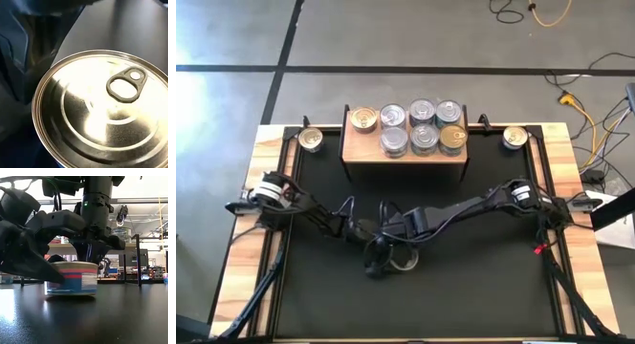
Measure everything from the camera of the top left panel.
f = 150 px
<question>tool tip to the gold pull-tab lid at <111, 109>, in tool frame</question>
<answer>1 millimeter to the right, 13 millimeters up, 21 millimeters back</answer>
